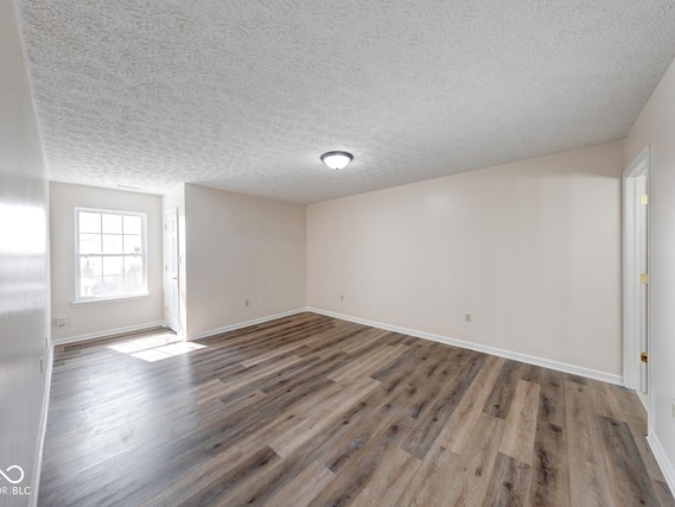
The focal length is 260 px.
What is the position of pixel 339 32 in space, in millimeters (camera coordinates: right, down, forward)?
(13, -1108, 1321)

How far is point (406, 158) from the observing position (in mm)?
3094

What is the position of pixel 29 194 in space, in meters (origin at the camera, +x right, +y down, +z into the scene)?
(-1.92, -0.37, 1.67)

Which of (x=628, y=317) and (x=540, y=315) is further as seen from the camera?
(x=540, y=315)

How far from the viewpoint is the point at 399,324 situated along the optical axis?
441 centimetres

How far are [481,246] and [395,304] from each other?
165cm

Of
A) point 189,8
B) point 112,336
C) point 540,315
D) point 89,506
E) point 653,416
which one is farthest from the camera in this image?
point 112,336

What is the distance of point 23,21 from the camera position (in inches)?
49.0

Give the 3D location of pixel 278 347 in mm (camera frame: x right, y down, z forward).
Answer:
(-847, 1345, 3794)

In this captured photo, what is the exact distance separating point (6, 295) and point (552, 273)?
4254 mm

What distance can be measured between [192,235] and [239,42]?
3.41 metres

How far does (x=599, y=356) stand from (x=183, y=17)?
4361mm

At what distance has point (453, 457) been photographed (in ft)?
5.85

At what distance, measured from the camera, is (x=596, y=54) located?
57.6 inches

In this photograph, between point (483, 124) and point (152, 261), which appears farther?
point (152, 261)

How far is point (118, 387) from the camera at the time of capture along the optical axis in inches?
108

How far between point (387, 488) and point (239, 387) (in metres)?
1.72

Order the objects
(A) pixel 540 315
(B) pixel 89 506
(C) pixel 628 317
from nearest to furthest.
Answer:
(B) pixel 89 506, (C) pixel 628 317, (A) pixel 540 315

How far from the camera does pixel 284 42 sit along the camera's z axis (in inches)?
54.2

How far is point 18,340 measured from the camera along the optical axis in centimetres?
126

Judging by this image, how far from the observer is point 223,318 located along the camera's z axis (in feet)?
15.0

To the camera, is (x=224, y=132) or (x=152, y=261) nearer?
(x=224, y=132)

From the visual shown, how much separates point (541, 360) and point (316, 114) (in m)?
3.63
